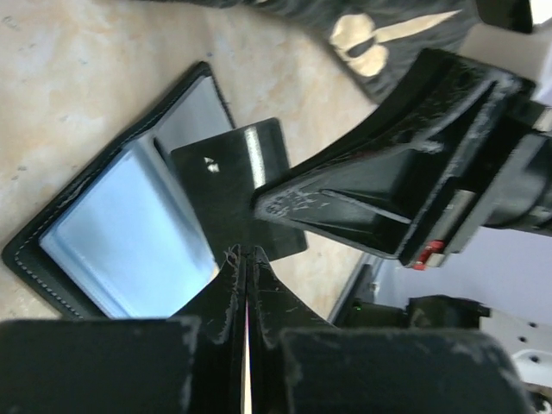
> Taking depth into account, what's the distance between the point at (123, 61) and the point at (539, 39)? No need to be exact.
7 inches
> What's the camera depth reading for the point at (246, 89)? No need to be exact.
11 inches
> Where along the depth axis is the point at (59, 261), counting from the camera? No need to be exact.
5 inches
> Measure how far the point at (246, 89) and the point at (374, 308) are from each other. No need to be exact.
13 inches
